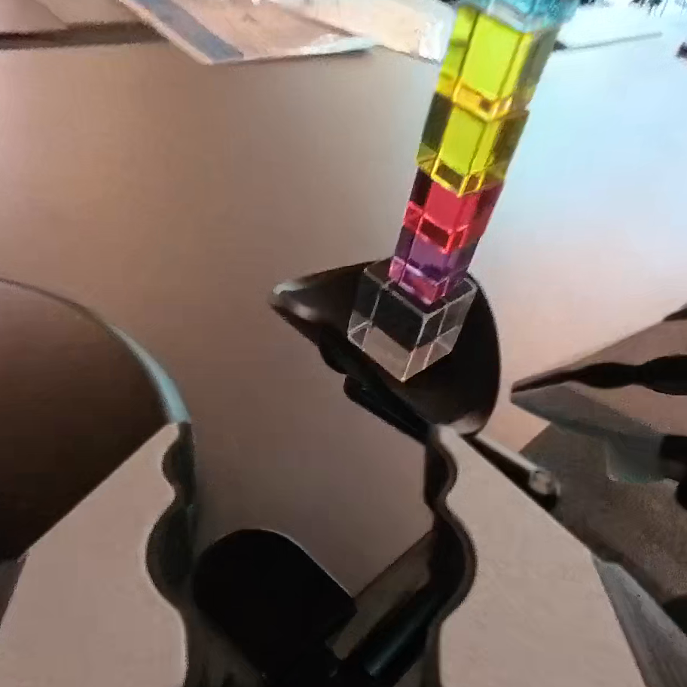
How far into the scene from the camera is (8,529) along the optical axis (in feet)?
0.753

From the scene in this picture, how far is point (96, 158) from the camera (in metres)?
0.517

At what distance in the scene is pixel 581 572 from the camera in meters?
0.086

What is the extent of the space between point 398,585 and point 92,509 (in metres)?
0.233

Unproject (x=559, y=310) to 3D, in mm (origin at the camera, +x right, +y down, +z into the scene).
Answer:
(181, -16, 543)

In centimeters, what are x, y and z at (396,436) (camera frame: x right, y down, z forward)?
(3.2, 6.3, 37.5)

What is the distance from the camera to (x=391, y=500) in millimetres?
334

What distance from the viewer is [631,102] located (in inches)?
43.63

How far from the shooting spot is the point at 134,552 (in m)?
0.087

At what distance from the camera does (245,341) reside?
403mm

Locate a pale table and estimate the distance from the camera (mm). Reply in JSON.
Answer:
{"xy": [143, 208], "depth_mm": 485}

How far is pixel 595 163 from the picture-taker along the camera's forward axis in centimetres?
83.3
